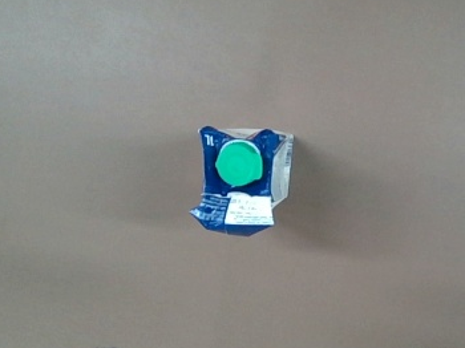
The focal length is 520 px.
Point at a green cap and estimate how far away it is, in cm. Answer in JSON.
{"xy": [239, 164], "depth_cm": 37.7}
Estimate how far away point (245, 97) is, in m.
0.566
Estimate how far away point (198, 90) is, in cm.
56.6
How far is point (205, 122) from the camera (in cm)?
56.9
